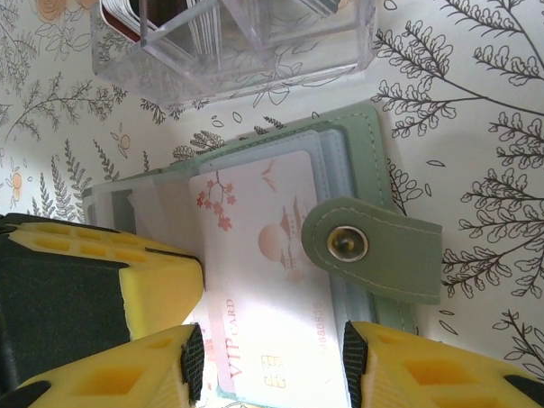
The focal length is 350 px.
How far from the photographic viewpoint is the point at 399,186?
109 millimetres

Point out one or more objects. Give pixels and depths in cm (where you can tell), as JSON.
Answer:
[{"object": "strap", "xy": [385, 255], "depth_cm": 10.4}, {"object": "clear box", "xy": [249, 52]}, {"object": "metal snap", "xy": [344, 243], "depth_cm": 10.6}, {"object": "pale card", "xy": [267, 286], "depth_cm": 13.1}, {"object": "card holder", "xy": [367, 151], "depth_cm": 11.4}]

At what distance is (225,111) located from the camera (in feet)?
0.471

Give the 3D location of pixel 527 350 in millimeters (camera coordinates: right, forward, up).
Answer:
(69, 94, -40)

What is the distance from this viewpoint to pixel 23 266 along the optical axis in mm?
90

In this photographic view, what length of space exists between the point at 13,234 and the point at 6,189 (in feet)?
0.619

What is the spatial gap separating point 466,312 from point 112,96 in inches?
7.24

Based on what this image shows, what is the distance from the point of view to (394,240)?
0.104 metres

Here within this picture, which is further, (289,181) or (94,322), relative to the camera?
(289,181)

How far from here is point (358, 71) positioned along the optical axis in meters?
0.114

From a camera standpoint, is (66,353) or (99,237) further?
(99,237)

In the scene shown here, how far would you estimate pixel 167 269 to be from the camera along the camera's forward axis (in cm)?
11.9

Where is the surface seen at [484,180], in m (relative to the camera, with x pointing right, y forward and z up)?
(0.059, 0.097, 0.007)

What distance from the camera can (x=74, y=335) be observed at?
9.8 centimetres

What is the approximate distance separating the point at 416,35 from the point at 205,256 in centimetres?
10.8

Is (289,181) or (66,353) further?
(289,181)

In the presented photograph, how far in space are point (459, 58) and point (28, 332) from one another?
140mm

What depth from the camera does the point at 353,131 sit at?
0.381ft
